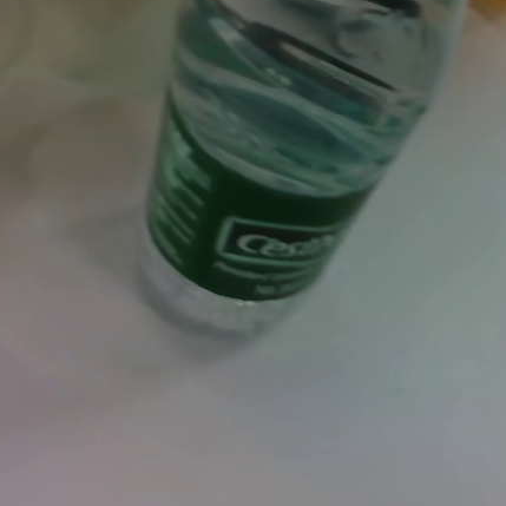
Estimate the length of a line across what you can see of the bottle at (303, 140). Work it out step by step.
Physical span ≈ 5.7 cm
Edges: (165, 116), (395, 156)
Span in pixels = √((395 − 165)² + (156 − 116)²) = 233 px
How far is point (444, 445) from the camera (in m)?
0.237
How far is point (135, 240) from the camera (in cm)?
24.0
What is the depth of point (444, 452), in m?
0.236
